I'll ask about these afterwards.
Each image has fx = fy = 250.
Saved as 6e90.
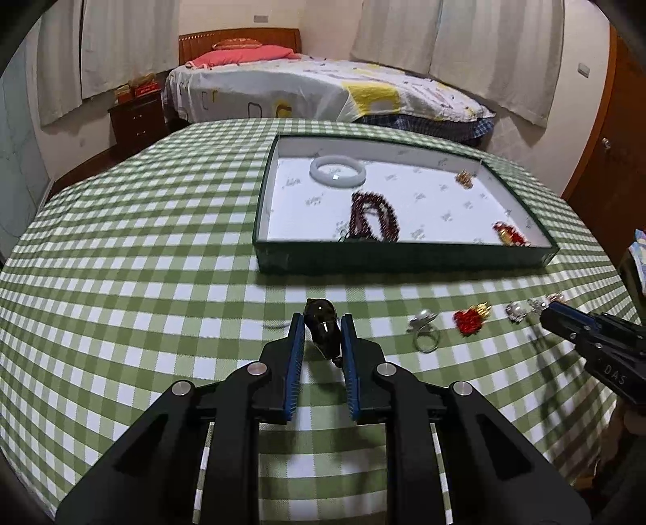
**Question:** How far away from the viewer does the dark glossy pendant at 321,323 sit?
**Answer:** 12.0 cm.

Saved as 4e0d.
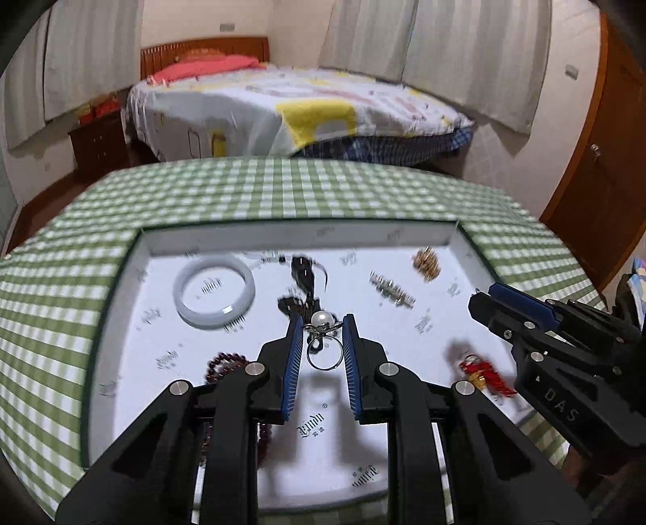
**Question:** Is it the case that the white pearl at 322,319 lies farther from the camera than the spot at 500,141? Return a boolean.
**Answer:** False

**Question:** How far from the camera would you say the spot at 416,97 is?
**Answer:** 107.3 cm.

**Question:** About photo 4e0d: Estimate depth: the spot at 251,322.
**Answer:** 17.8 cm.

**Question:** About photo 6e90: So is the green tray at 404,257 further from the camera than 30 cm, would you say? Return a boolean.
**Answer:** False

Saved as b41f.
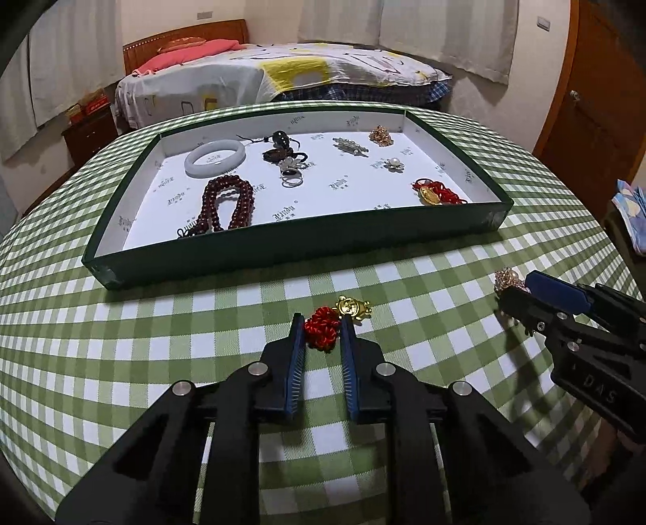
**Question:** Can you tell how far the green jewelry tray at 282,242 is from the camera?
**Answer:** 14.1 cm.

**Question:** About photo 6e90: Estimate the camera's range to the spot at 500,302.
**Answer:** 18.5 cm.

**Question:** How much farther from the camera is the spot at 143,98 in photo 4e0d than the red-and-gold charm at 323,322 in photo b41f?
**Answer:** 86.7 cm.

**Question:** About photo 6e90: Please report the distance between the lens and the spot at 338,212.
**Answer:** 24.4 cm.

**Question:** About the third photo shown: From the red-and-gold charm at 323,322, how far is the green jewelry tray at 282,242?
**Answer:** 5.1 cm.

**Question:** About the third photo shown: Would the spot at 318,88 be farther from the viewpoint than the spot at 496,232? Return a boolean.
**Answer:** True

